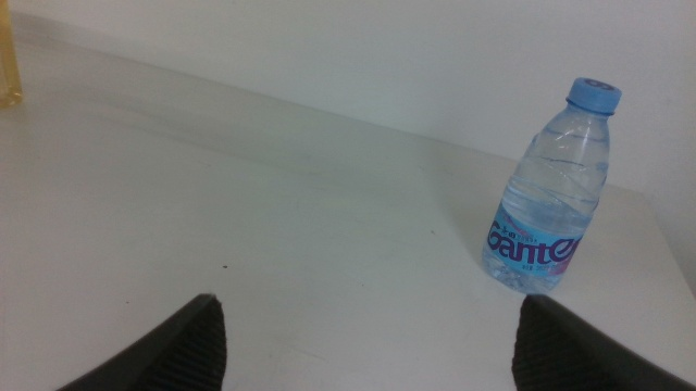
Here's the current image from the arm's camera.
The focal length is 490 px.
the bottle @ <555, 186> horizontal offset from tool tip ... right by 13.8 cm
